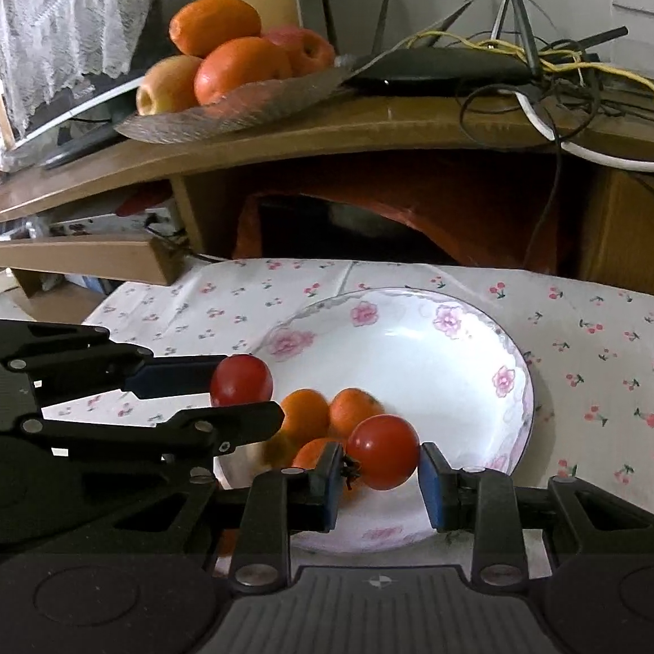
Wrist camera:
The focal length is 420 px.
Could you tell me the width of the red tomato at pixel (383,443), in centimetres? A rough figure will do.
2 centimetres
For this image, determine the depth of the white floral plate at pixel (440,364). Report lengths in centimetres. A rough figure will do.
27 centimetres
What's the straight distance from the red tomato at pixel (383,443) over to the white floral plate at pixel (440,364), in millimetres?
138 millimetres
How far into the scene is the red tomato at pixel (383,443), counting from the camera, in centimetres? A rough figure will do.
14 centimetres
